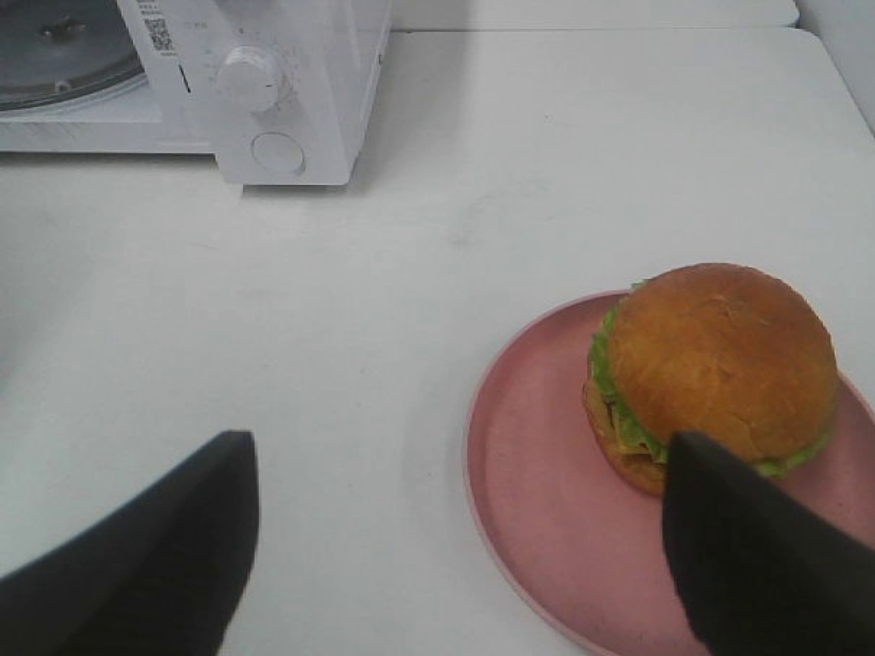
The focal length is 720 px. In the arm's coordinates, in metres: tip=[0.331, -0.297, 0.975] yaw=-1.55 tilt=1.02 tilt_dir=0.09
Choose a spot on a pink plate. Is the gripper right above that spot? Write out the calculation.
Pink plate: pixel (570, 533)
Going straight down, the gripper lands: below the picture
Offset right in the picture ≈ 0.035 m
Offset up in the picture ≈ 0.071 m
Picture right, in the arm's axes = (cos(yaw), sin(yaw)) = (cos(-1.55), sin(-1.55)) = (0.021, -1.000)
Picture up, in the arm's axes = (-sin(yaw), cos(yaw)) = (1.000, 0.021)
Move = offset right × picture right + offset up × picture up = 0.035 × (0.021, -1.000) + 0.071 × (1.000, 0.021) = (0.072, -0.034) m
Goal = tip + move = (0.331, -0.297) + (0.072, -0.034) = (0.403, -0.331) m
Length of the move = √(0.072² + (-0.034)²) = 0.080 m
Lined up (within 0.02 m)? 0.080 ≥ 0.02, so no
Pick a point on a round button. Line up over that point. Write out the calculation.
Round button: pixel (278, 153)
Going straight down, the gripper lands: below the picture
Offset right in the picture ≈ -0.144 m
Offset up in the picture ≈ 0.338 m
Picture right, in the arm's axes = (cos(yaw), sin(yaw)) = (cos(-1.55), sin(-1.55)) = (0.021, -1.000)
Picture up, in the arm's axes = (-sin(yaw), cos(yaw)) = (1.000, 0.021)
Move = offset right × picture right + offset up × picture up = -0.144 × (0.021, -1.000) + 0.338 × (1.000, 0.021) = (0.335, 0.151) m
Goal = tip + move = (0.331, -0.297) + (0.335, 0.151) = (0.666, -0.146) m
Length of the move = √(0.335² + 0.151²) = 0.367 m
Lined up before the move (within 0.02 m)? 0.367 ≥ 0.02, so no
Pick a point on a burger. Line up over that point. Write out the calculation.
Burger: pixel (715, 350)
Going straight down, the gripper lands: below the picture
Offset right in the picture ≈ 0.096 m
Offset up in the picture ≈ 0.118 m
Picture right, in the arm's axes = (cos(yaw), sin(yaw)) = (cos(-1.55), sin(-1.55)) = (0.021, -1.000)
Picture up, in the arm's axes = (-sin(yaw), cos(yaw)) = (1.000, 0.021)
Move = offset right × picture right + offset up × picture up = 0.096 × (0.021, -1.000) + 0.118 × (1.000, 0.021) = (0.120, -0.094) m
Goal = tip + move = (0.331, -0.297) + (0.120, -0.094) = (0.451, -0.391) m
Length of the move = √(0.120² + (-0.094)²) = 0.152 m
Lined up before the move (within 0.02 m)? 0.152 ≥ 0.02, so no
